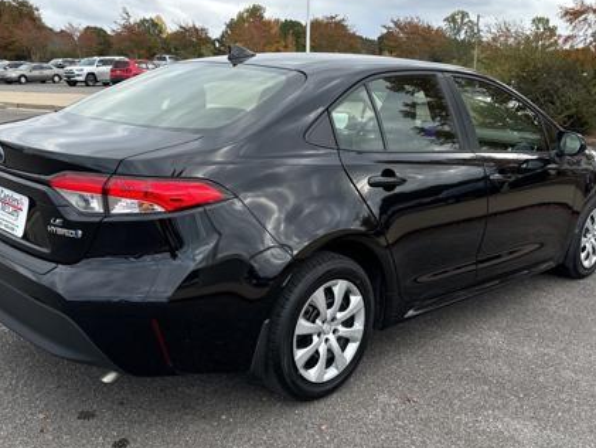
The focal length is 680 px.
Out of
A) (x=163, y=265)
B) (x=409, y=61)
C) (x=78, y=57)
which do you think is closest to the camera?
(x=163, y=265)

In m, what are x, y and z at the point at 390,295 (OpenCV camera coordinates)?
(0.46, 0.36, 3.40)

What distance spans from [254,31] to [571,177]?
4584 centimetres

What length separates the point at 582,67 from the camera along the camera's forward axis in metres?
15.6

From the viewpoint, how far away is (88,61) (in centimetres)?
4084

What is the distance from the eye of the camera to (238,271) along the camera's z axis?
2709mm

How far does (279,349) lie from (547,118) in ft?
9.22

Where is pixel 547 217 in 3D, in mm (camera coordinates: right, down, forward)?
(1635, -42, 4415)

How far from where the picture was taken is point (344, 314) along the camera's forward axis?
3.16 metres

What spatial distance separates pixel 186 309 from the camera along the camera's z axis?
263 cm

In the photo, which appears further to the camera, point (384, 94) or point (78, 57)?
point (78, 57)

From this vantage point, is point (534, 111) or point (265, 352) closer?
point (265, 352)

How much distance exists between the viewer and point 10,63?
44602 millimetres

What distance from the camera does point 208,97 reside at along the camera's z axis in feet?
10.9

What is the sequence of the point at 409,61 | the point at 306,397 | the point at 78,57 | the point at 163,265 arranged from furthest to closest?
the point at 78,57 > the point at 409,61 > the point at 306,397 > the point at 163,265

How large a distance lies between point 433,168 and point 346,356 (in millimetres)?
1082

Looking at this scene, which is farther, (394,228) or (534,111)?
(534,111)

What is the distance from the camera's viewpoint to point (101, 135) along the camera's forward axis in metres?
2.95

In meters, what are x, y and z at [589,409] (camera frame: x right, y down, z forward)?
(1.38, 0.87, 3.18)

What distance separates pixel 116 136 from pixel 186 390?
124cm

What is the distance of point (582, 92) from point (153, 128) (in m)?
14.5

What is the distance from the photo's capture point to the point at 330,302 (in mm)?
3110

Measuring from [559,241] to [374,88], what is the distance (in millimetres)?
2060
